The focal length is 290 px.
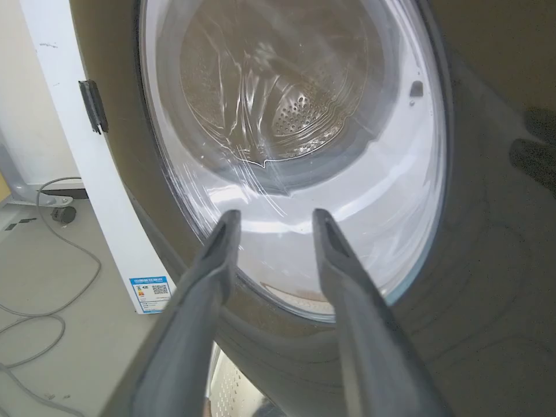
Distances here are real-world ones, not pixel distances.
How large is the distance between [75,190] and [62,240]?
20.8cm

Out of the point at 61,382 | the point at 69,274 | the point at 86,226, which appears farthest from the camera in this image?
the point at 86,226

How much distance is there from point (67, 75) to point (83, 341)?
536mm

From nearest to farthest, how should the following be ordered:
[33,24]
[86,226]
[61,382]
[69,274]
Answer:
[33,24], [61,382], [69,274], [86,226]

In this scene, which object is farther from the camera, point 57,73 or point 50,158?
point 50,158

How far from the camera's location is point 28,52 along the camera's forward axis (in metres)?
0.727

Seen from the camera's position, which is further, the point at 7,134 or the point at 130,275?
the point at 7,134

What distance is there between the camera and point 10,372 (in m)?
0.531

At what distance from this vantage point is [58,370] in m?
0.539

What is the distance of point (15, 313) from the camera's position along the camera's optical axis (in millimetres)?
642

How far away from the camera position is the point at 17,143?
873 mm

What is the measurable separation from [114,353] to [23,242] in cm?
55.3

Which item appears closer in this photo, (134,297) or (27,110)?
(134,297)

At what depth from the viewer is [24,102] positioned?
805mm

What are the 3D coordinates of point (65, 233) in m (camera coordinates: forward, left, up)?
(0.876, 0.666, -0.078)

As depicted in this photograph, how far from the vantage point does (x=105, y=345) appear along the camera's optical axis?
583 millimetres

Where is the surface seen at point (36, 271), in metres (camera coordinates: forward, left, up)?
(0.747, 0.651, -0.170)

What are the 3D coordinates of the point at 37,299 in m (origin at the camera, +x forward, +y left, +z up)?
(0.675, 0.587, -0.221)

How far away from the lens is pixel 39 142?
0.883 m

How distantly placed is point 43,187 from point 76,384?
2.409ft

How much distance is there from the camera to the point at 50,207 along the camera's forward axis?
0.927 m

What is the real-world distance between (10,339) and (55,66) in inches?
23.87

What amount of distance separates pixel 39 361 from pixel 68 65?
576 mm
